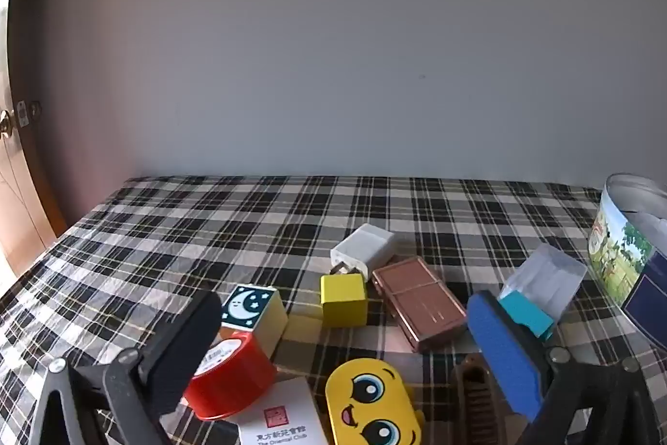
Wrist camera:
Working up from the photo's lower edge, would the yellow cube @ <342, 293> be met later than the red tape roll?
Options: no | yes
yes
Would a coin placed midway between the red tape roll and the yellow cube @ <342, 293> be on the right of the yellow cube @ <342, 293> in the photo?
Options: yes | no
no
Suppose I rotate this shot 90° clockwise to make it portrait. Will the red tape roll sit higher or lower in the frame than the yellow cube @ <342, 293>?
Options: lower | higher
higher
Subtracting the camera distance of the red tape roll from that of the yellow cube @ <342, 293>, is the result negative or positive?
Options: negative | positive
positive
